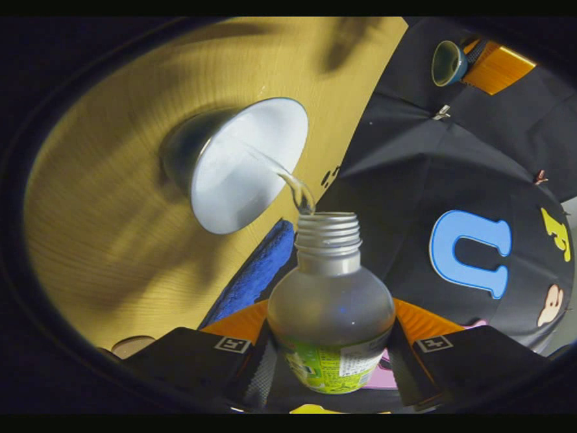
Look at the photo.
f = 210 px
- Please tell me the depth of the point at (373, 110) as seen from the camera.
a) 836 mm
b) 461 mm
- b
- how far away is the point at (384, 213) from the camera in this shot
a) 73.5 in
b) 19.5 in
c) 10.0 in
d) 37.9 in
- b
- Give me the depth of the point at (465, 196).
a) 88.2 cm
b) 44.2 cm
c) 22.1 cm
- b
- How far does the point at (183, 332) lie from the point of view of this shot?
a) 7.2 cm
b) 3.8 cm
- a
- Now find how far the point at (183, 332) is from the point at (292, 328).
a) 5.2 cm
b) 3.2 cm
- a
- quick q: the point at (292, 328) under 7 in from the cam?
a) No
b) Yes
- b
